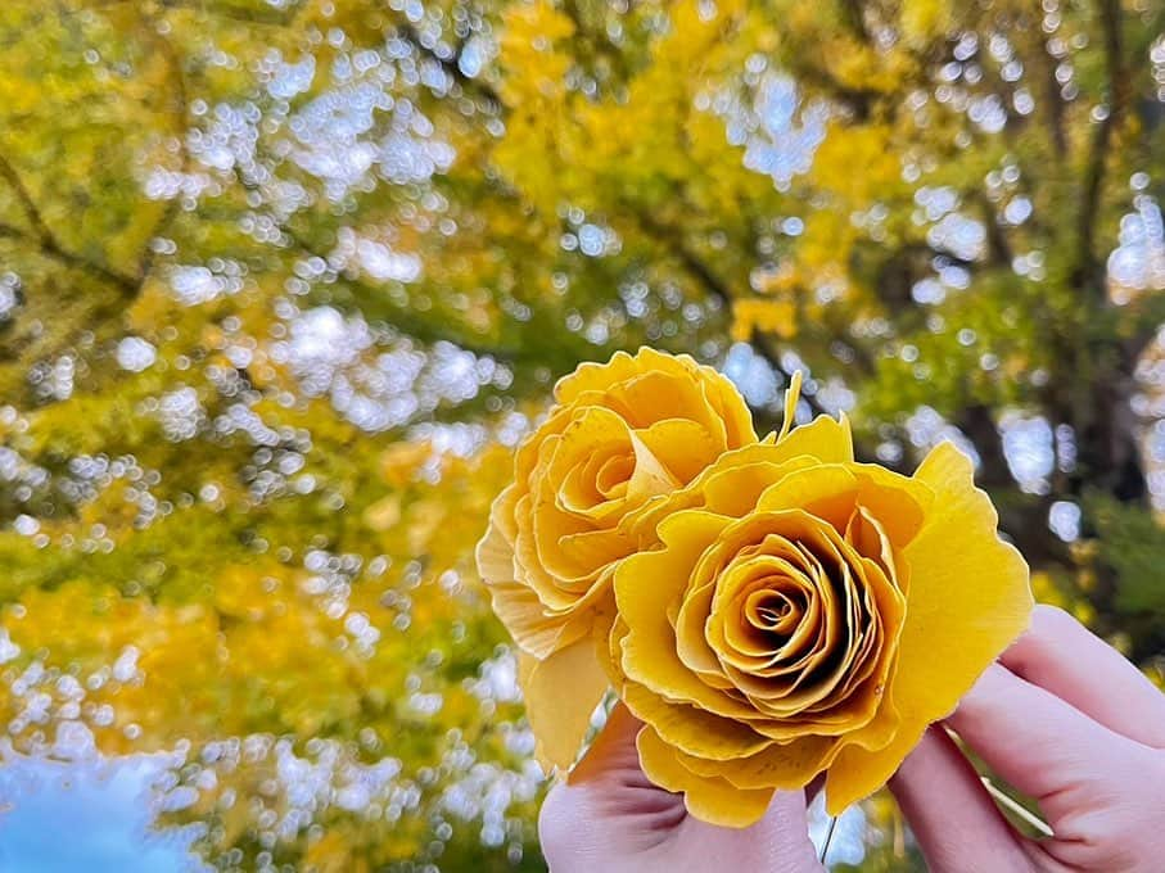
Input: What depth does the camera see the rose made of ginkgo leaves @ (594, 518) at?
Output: Roughly 32 cm from the viewpoint.
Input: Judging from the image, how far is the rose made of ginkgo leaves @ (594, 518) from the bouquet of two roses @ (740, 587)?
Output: About 4 cm, straight-line.
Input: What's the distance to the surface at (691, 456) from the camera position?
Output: I'd say 33 cm.
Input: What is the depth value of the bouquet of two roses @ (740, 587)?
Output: Roughly 30 cm.
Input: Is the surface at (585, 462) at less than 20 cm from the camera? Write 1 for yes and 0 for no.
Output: 0
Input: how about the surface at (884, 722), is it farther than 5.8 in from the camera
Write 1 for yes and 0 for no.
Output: 1
